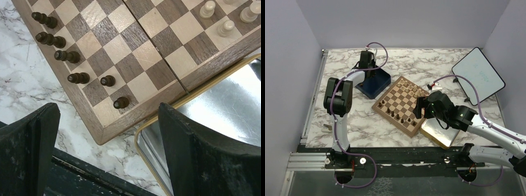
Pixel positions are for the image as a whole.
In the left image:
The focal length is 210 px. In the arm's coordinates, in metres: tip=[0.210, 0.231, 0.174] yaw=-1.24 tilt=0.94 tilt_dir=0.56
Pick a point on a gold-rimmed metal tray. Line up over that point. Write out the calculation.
Gold-rimmed metal tray: at (247, 104)
Going straight down, the gripper lands at: (141, 98)
Offset right in the image: about 0.128 m
Offset up in the image: about -0.008 m
Image right, in the arm's axes = (cos(yaw), sin(yaw)) = (cos(-1.24), sin(-1.24)) = (0.325, -0.946)
Image up, in the arm's axes = (-sin(yaw), cos(yaw)) = (0.946, 0.325)
Move = offset right * image right + offset up * image up = 0.128 * (0.325, -0.946) + (-0.008) * (0.946, 0.325) = (0.034, -0.124) m
New position = tip + move = (0.210, 0.231) + (0.034, -0.124) = (0.244, 0.107) m
Distance to move = sqrt(0.034^2 + (-0.124)^2) = 0.129 m
Lined up before the move (within 0.02 m)? 0.129 >= 0.02, so no
